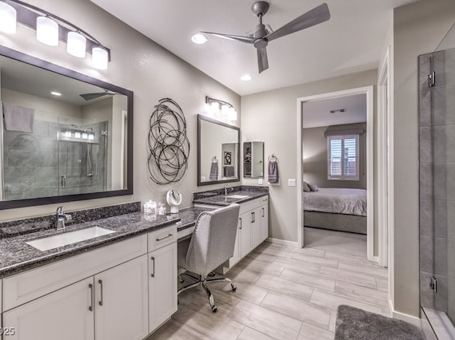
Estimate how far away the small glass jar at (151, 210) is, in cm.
214.8
